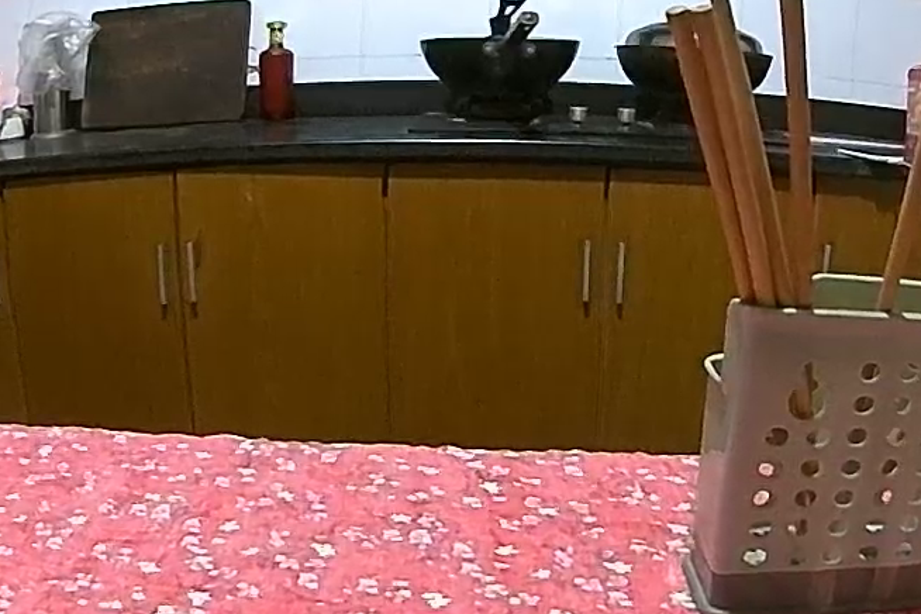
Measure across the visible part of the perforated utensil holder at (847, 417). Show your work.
Real size ≈ 15.7 cm
Opposite edges: (837, 613), (870, 278)
Apparent size = √((870 - 837)² + (613 - 278)²) = 337 px
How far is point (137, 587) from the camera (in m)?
0.361
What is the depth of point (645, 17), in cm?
191.0
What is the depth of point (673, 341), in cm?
156.7
